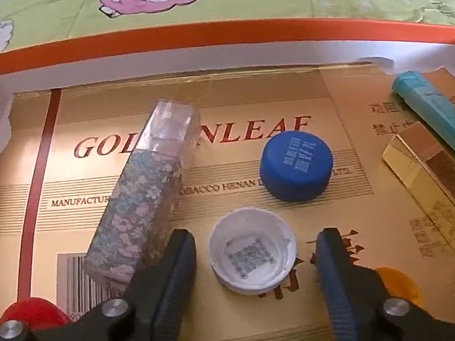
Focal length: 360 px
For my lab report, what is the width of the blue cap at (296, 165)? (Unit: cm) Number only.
2.9

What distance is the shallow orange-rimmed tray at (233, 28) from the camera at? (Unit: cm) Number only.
17.2

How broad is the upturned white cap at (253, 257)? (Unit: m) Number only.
0.030

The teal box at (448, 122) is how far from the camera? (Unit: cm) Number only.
16.8

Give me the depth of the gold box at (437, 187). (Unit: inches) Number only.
5.3

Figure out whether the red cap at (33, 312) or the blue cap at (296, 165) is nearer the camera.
red cap

